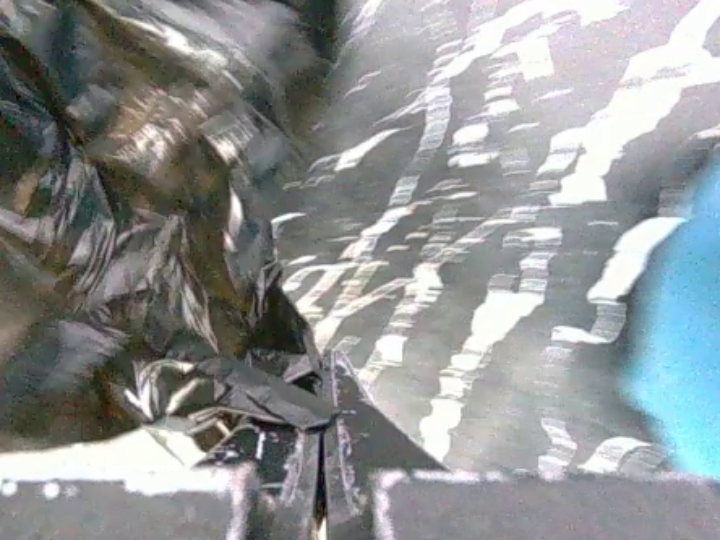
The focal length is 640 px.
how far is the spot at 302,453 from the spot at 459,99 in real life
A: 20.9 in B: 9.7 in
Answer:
B: 9.7 in
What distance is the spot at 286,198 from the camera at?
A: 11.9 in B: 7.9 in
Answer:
A: 11.9 in
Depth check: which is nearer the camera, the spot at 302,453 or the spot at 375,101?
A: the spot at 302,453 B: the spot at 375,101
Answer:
A: the spot at 302,453
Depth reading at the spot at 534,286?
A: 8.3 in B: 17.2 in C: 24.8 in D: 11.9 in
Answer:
D: 11.9 in
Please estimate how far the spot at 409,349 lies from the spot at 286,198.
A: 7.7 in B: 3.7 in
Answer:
B: 3.7 in
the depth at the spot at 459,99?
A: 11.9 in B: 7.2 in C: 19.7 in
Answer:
A: 11.9 in
